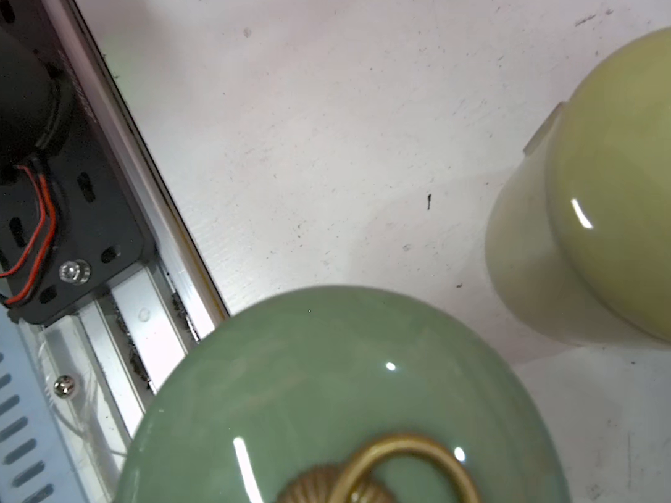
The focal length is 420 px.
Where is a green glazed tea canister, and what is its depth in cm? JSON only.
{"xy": [344, 494], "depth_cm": 5.7}
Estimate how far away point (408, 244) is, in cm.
19.3
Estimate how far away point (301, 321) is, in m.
0.070
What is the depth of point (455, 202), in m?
0.194
